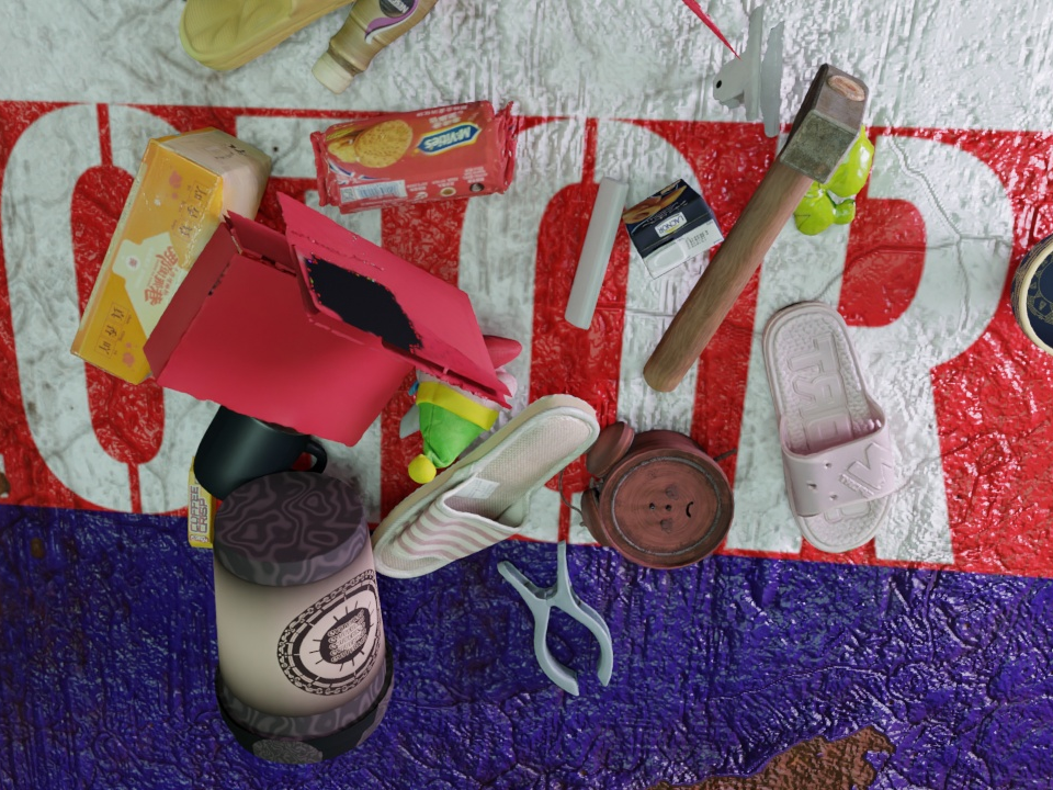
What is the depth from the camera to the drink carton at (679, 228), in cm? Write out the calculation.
Edge pixels: (634, 248), (709, 206)
True span across the line of sight ≈ 6.9 cm
Span in the image = √((709 - 634)² + (248 - 206)²) = 86 px
Focal length ≈ 1010 px
Depth = focal length · true span / span in the image = 1010 · 6.9 / 86 = 81.0 cm
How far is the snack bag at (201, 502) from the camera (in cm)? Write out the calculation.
Edge pixels: (191, 465), (191, 546)
True span across the line of sight ≈ 8.1 cm
Span in the image = 546 - 465 = 81 px
Depth = focal length · true span / span in the image = 1010 · 8.1 / 81 = 101.0 cm
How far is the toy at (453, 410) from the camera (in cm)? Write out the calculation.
Edge pixels: (485, 336), (439, 471)
True span across the line of sight ≈ 12.7 cm
Span in the image = √((485 - 439)² + (471 - 336)²) = 143 px
Depth = focal length · true span / span in the image = 1010 · 12.7 / 143 = 89.7 cm
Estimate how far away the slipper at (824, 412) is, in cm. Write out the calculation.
Edge pixels: (810, 300), (853, 550)
True span across the line of sight ≈ 22.3 cm
Span in the image = √((853 - 810)² + (550 - 300)²) = 254 px
Depth = focal length · true span / span in the image = 1010 · 22.3 / 254 = 88.7 cm
